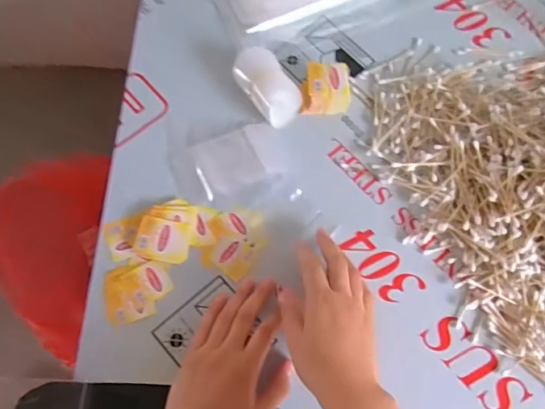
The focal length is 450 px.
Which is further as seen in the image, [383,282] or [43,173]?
[43,173]

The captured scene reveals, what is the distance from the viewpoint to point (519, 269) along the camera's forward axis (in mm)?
451

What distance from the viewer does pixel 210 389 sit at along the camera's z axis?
1.318 feet

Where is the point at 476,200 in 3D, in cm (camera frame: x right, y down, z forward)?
(22.1, -0.4, 47.8)

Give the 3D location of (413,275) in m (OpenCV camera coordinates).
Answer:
(0.152, 0.076, 0.470)

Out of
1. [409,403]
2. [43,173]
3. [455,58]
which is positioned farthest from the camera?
[43,173]

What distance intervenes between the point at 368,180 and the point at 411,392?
0.760ft

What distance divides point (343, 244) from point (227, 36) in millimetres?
299

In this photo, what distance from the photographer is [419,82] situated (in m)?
0.548

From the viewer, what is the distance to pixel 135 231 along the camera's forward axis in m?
0.500

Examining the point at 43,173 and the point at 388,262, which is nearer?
the point at 388,262

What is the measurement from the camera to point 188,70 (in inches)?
22.56

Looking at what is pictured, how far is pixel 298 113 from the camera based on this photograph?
541mm

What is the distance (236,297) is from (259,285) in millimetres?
26

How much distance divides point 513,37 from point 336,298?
0.431 meters

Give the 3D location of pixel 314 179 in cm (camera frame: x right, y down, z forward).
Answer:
(4.9, -2.7, 51.3)

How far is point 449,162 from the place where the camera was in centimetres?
50.2

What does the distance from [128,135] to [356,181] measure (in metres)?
0.268

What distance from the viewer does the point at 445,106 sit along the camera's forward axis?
0.530 metres

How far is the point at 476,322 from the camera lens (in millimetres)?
447

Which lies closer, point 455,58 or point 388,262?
point 388,262

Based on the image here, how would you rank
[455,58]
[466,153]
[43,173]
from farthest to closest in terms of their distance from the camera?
[43,173] → [455,58] → [466,153]

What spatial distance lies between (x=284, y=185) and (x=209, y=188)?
0.271ft
